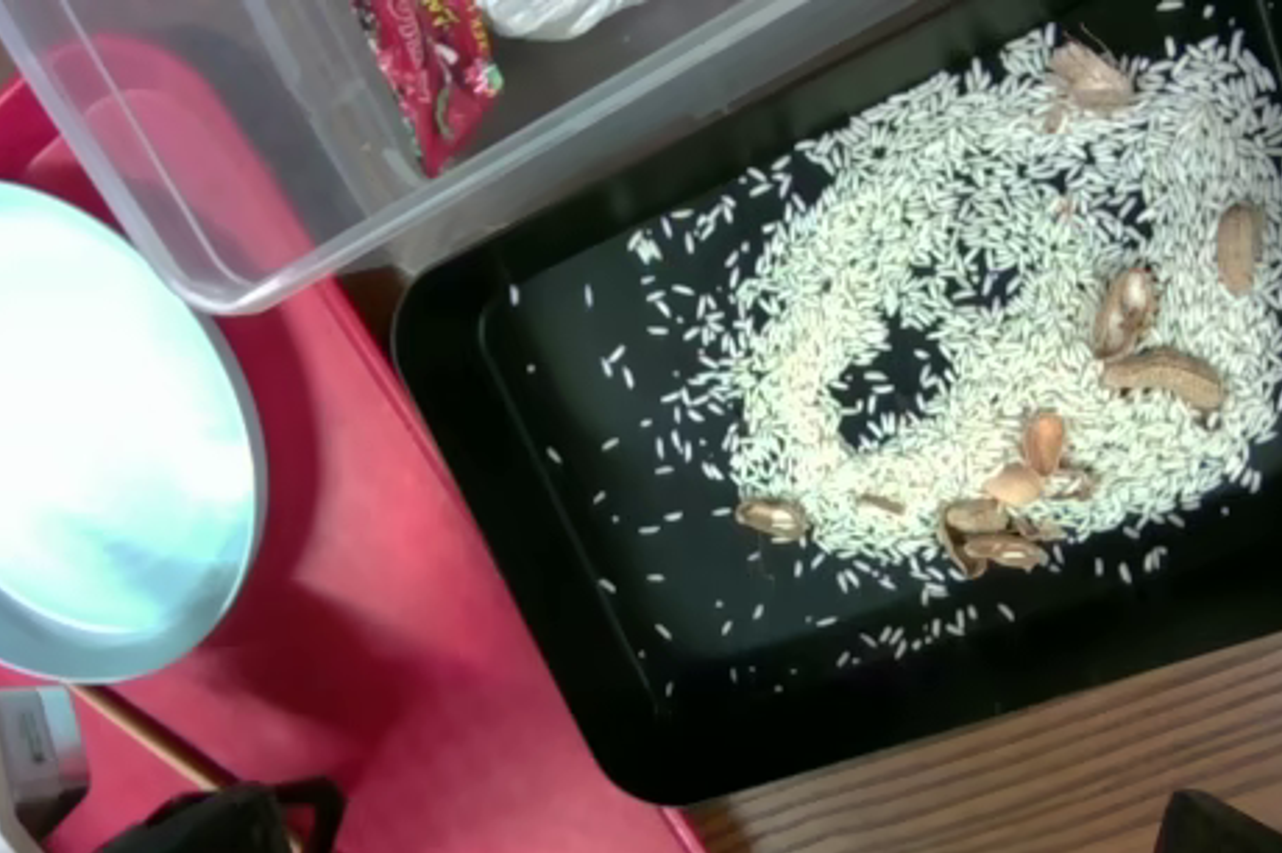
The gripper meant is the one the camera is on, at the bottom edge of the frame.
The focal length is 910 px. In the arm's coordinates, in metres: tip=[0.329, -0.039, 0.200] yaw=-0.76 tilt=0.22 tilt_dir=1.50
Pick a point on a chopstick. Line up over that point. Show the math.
Chopstick: at (129, 720)
Where the gripper would land: (812, 446)
Offset right in the picture ≈ -0.278 m
Offset up in the picture ≈ -0.126 m
Picture right, in the arm's axes = (cos(yaw), sin(yaw)) = (cos(-0.76), sin(-0.76)) = (0.725, -0.689)
Picture up, in the arm's axes = (-sin(yaw), cos(yaw)) = (0.689, 0.725)
Move = offset right · picture right + offset up · picture up = -0.278 · (0.725, -0.689) + (-0.126) · (0.689, 0.725) = (-0.288, 0.100) m
Goal = tip + move = (0.329, -0.039) + (-0.288, 0.100) = (0.041, 0.061) m
Distance to move = √((-0.288)² + 0.100²) = 0.305 m
Lined up before moving (within 0.02 m)? 0.305 ≥ 0.02, so no
